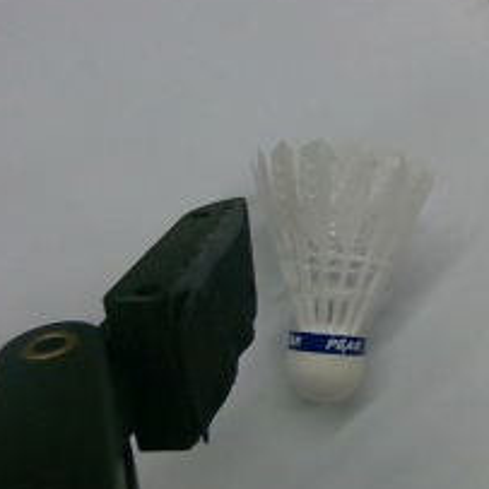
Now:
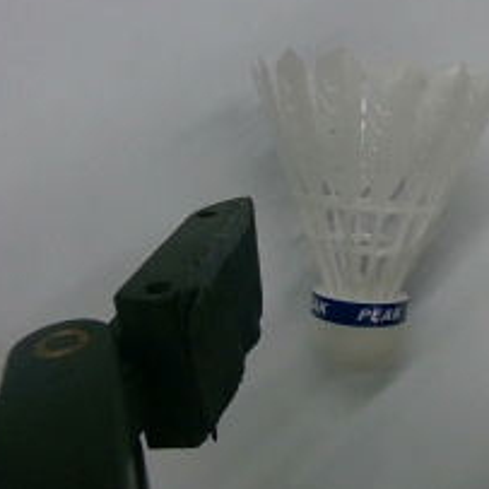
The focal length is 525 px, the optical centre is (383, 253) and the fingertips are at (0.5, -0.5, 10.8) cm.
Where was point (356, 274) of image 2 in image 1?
[325, 311]
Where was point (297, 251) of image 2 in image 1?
[280, 305]
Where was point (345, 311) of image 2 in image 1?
[316, 341]
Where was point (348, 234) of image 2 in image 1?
[319, 277]
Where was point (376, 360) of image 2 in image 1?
[344, 385]
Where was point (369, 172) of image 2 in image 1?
[338, 229]
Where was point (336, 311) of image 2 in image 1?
[308, 342]
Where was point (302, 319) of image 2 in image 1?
[280, 360]
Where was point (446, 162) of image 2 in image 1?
[394, 224]
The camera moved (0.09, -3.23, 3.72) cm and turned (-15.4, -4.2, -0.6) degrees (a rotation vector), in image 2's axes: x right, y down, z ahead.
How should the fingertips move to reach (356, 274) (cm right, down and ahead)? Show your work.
Same point in image 1: (325, 311)
Lens distortion: small
Corrected for the turn = (325, 311) rotated by (15.4, 4.2, 0.6) degrees = (364, 169)
Parallax in y = 169 - 274 = -105 px
Pixels from centre = 169 - 253 = -84 px
Depth = (focal length * move down - pixels from centre * move ahead) / parallax = (525 * (-3.23) - (-84) * 3.72) / (-105) = (-1695.75 - (-312.48)) / (-105) = -1383.27 / (-105) = 13.2 cm
Right of the camera = (x - centre x) * depth / focal length = (356 - 383) * 13.2 / 525 = -0.7 cm
Down from the camera = (y - centre y) * depth / focal length = (274 - 253) * 13.2 / 525 = 0.5 cm
From the fingertips = (right, down, depth) - fingertips = (-0.7, 0.5, 13.2) - (0.5, -0.5, 10.8) = (-1.2, 1.0, 2.4) cm
If I closed now, would that point be between the fingertips? no
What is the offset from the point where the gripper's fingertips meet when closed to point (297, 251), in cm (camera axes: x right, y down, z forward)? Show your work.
Same point in image 1: (280, 305)
Lens distortion: small
Corrected for the turn = (280, 305) rotated by (15.4, 4.2, 0.6) degrees = (319, 162)
Parallax in y = 162 - 251 = -89 px
Pixels from centre = 162 - 253 = -91 px
Depth = (focal length * move down - pixels from centre * move ahead) / parallax = (525 * (-3.23) - (-91) * 3.72) / (-89) = (-1695.75 - (-338.52)) / (-89) = -1357.23 / (-89) = 15.2 cm
Right of the camera = (x - centre x) * depth / focal length = (297 - 383) * 15.2 / 525 = -2.5 cm
Down from the camera = (y - centre y) * depth / focal length = (251 - 253) * 15.2 / 525 = -0.1 cm
From the fingertips = (right, down, depth) - fingertips = (-2.5, -0.1, 15.2) - (0.5, -0.5, 10.8) = (-3.0, 0.4, 4.4) cm
If I closed now, would that point be between the fingertips? no
